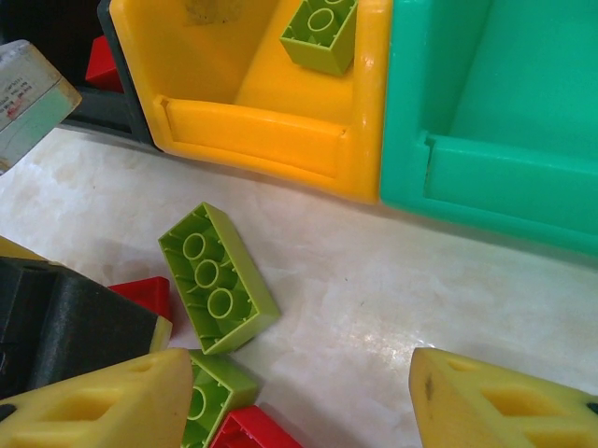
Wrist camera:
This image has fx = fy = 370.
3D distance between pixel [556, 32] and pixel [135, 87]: 18.7cm
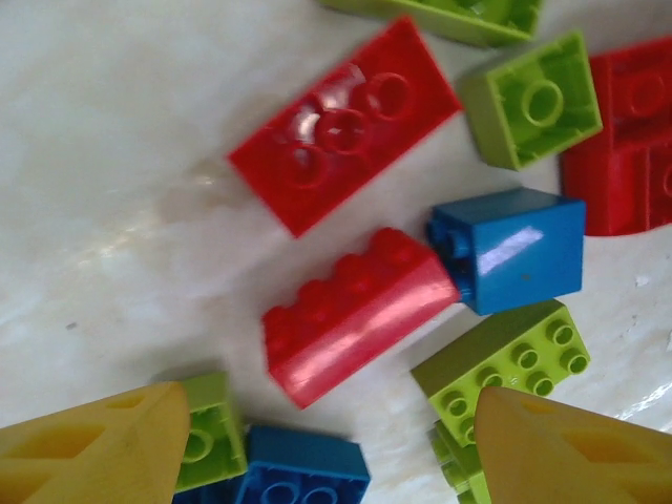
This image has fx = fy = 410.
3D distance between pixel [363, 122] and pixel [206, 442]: 11.7cm
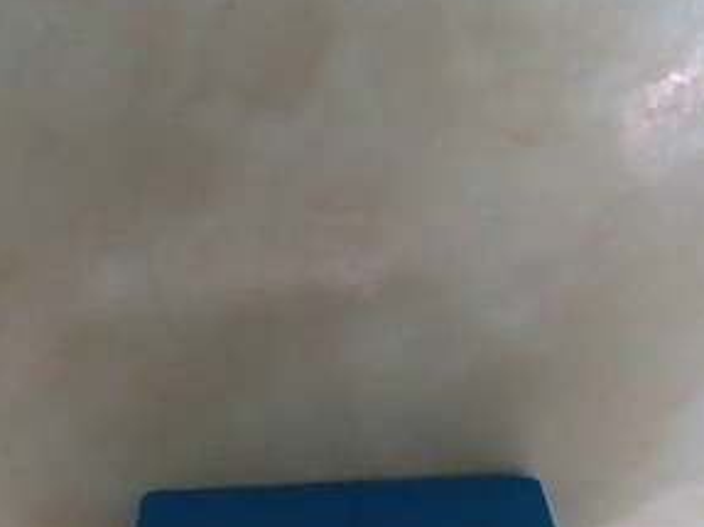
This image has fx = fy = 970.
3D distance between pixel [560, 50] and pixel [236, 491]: 4.9cm
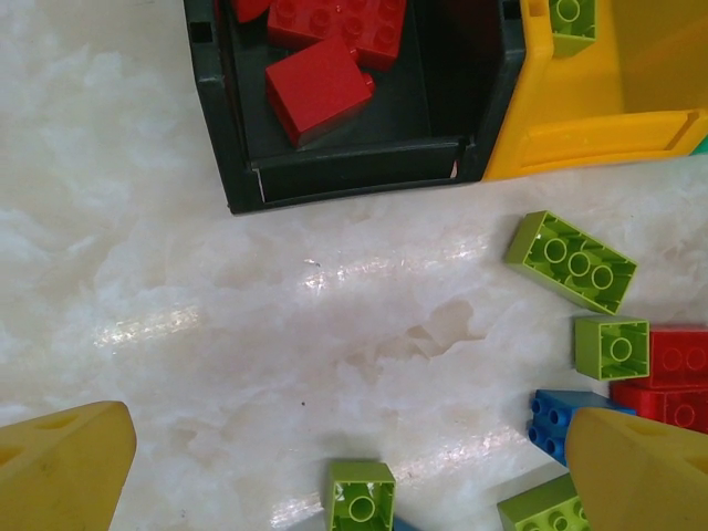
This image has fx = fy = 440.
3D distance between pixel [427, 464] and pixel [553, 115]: 21.0cm
